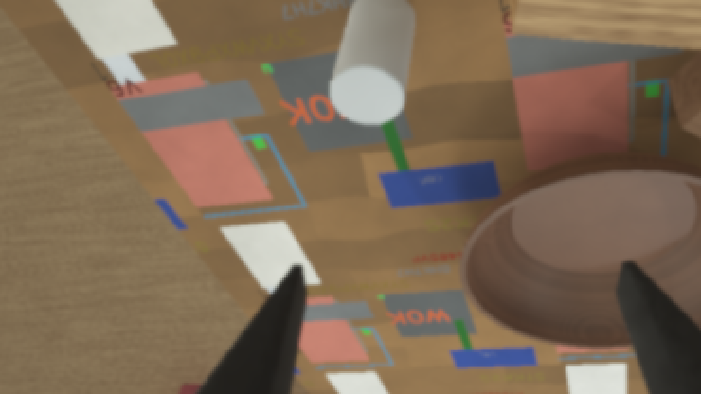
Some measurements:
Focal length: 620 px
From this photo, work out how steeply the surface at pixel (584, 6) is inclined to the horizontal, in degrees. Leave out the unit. 0
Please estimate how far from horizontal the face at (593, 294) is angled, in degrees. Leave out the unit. 45
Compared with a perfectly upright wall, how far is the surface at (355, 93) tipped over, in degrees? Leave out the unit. 90
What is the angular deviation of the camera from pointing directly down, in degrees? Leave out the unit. 49
